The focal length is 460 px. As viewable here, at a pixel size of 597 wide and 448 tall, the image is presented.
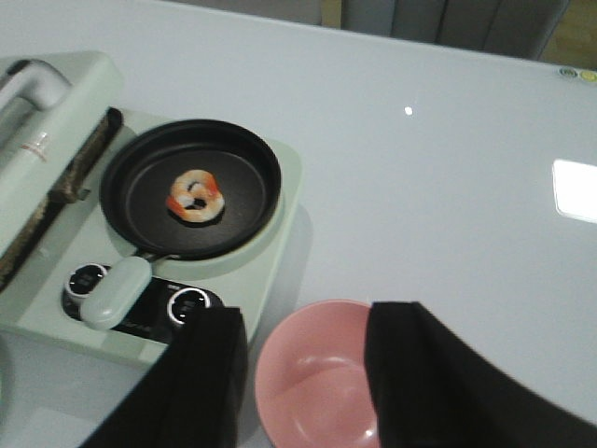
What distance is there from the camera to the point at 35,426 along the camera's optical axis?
36.5cm

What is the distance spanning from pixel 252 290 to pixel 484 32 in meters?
0.962

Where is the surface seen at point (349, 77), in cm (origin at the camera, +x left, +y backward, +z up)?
(-7.7, -66.9, 19.8)

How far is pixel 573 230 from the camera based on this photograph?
502mm

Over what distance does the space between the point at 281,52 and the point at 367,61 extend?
5.14 inches

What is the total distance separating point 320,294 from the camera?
0.444 metres

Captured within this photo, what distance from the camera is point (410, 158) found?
22.35 inches

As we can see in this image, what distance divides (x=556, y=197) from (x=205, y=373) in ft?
1.803

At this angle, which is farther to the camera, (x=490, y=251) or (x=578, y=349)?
(x=490, y=251)

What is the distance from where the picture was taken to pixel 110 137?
1.604 ft

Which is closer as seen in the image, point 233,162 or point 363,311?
point 363,311

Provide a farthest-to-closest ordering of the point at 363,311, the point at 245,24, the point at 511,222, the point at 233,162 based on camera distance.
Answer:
the point at 245,24 → the point at 511,222 → the point at 233,162 → the point at 363,311

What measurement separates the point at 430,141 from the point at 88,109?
0.398 metres

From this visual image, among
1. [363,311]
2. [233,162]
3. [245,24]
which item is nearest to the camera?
[363,311]

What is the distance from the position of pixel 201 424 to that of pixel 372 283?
39.5cm

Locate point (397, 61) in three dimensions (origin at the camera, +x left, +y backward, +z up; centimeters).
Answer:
(-15.3, -69.6, 22.9)

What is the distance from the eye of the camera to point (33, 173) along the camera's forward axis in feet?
1.201

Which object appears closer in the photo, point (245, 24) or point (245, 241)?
point (245, 241)

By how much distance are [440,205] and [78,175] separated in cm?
38.2

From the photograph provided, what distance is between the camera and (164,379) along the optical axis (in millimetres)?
83

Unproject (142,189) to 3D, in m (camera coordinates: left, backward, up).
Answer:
(0.149, -0.447, 0.023)

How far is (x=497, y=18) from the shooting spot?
102.6 centimetres

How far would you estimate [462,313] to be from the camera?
1.429ft
